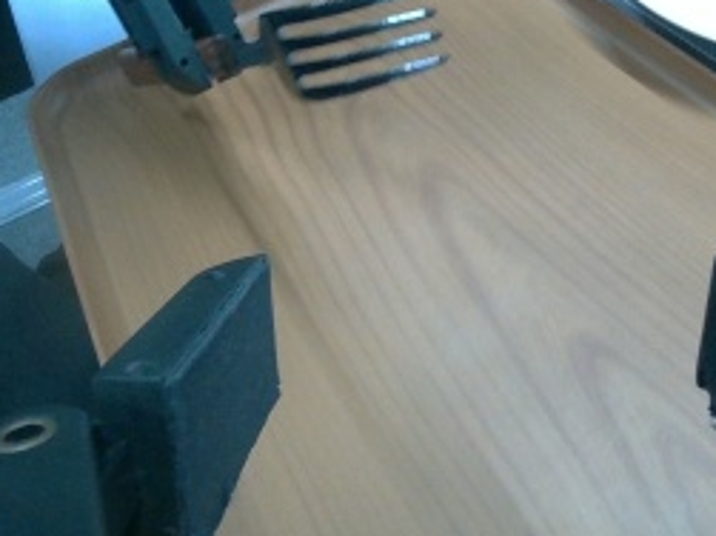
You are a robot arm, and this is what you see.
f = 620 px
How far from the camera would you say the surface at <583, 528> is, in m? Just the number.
0.171
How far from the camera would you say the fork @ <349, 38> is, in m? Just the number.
0.322
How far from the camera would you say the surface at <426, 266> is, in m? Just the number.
0.233
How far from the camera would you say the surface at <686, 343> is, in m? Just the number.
0.194
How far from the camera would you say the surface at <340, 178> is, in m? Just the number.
0.267
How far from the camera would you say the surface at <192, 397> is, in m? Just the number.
0.076
